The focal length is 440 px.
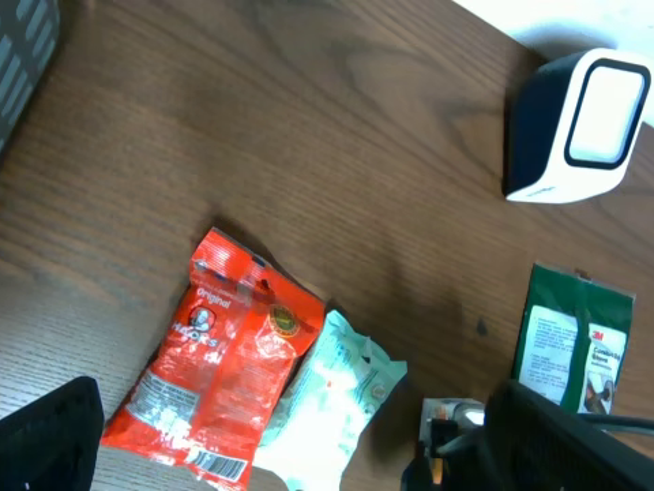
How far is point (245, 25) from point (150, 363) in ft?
0.867

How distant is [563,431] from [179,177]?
300mm

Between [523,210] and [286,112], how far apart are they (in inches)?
9.95

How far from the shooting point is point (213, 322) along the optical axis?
11.64 inches

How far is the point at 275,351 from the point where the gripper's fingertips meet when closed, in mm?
224

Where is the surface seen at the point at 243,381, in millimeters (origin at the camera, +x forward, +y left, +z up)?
(306, 59, -95)

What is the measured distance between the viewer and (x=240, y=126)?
1.116 feet

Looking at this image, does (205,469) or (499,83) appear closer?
(205,469)

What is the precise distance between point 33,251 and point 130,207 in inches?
2.75

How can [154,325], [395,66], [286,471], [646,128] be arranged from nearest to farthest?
[154,325] → [286,471] → [395,66] → [646,128]

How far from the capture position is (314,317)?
34.5cm

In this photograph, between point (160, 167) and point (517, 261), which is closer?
point (160, 167)

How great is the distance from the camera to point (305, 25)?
36.2 centimetres

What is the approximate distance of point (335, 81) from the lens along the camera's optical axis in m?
0.372

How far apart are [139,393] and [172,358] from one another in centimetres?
3.2

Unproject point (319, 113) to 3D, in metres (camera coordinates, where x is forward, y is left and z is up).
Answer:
(0.366, 0.007, 0.108)

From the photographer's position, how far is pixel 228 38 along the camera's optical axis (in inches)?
13.28

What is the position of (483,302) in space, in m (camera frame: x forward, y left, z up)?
(0.427, -0.145, -0.053)

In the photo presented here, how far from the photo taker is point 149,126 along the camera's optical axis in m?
0.314

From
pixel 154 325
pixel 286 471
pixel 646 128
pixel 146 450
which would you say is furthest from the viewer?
pixel 646 128

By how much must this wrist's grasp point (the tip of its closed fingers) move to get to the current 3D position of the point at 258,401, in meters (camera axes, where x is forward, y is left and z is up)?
(0.215, 0.040, -0.077)

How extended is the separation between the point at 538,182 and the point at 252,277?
0.835 ft

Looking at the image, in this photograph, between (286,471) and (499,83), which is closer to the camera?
(286,471)

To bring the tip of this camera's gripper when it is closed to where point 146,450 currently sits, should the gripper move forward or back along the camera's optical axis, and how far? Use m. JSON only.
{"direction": "forward", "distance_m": 0.193}

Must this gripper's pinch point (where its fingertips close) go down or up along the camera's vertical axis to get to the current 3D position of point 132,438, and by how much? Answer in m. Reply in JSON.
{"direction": "down", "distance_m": 0.095}

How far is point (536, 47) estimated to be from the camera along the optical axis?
0.452 m

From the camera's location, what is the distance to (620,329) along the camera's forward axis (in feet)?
1.588
